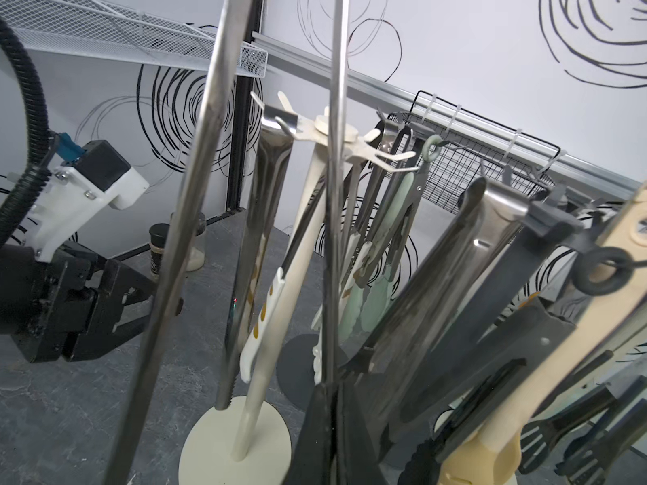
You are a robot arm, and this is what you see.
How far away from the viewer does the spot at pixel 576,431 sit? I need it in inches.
Roughly 11.5 in.

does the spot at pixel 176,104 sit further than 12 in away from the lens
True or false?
True.

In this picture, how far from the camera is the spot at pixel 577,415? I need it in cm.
Roughly 28.1 cm.

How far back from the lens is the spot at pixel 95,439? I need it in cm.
Roughly 34.0 cm.

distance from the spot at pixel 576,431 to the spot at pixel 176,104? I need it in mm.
Roughly 816 mm.

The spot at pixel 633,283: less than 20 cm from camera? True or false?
True.

